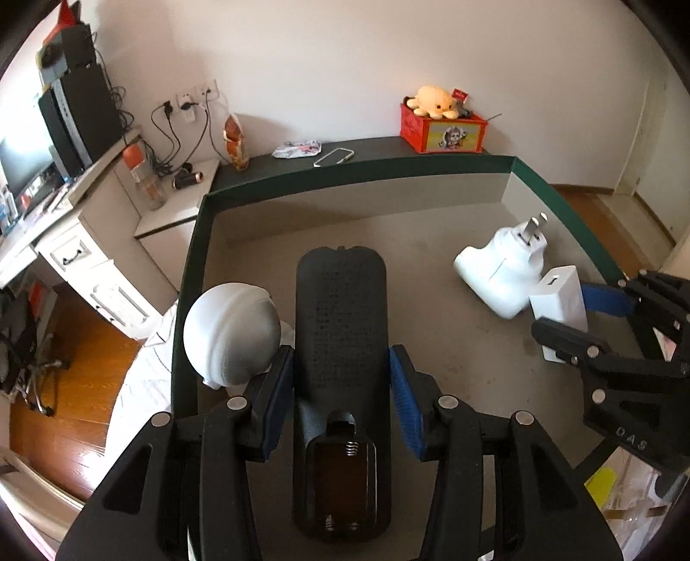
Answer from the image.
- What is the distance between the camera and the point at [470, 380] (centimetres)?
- 13.6 centimetres
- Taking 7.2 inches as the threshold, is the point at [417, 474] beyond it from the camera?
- Nope
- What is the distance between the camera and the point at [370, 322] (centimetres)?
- 11.5 centimetres
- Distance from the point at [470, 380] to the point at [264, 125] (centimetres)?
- 110.1 centimetres
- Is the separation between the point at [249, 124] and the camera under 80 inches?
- Yep
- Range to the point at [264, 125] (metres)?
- 0.905 metres
